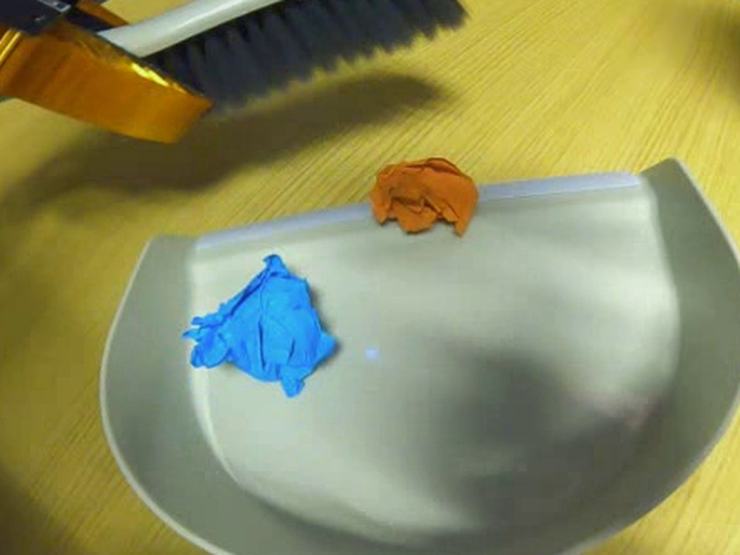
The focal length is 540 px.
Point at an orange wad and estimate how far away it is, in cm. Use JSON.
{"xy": [423, 193], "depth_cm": 17.6}
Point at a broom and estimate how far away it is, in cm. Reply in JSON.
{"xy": [297, 22], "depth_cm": 18.0}
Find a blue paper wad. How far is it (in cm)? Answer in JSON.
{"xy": [264, 327], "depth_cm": 17.2}
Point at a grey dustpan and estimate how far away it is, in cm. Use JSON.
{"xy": [474, 391], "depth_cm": 15.7}
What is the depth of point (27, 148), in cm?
34.9
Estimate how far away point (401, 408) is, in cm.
15.8
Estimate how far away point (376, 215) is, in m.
0.179
